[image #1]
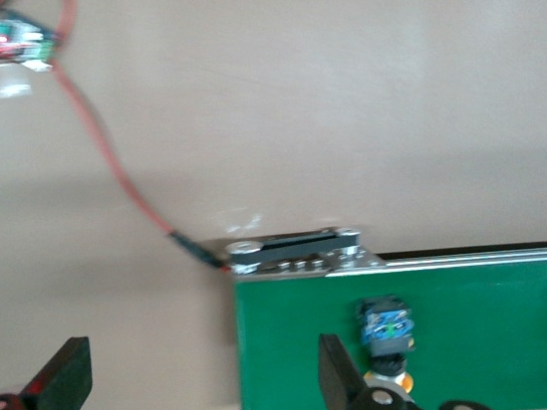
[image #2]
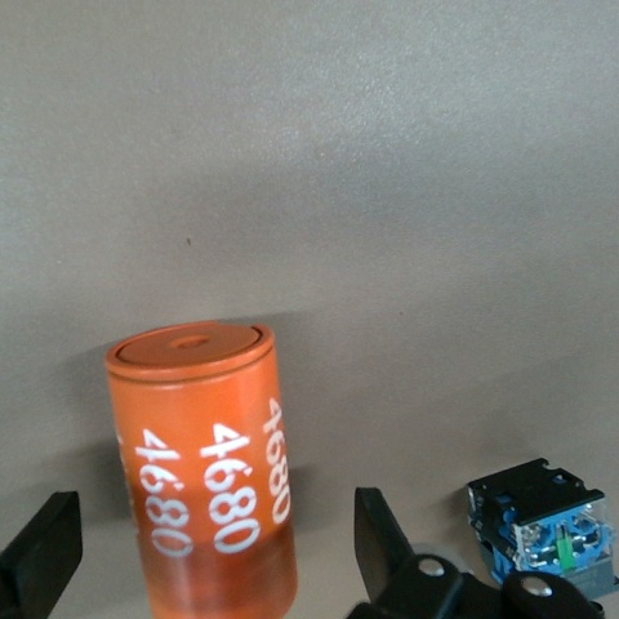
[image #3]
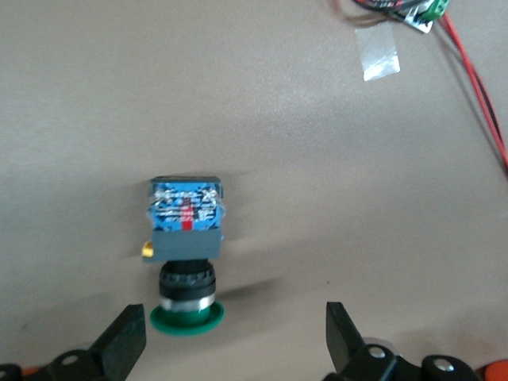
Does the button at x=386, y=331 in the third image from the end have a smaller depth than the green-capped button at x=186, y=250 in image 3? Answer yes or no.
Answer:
no
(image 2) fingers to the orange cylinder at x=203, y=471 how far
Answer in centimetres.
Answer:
about 5.0 centimetres
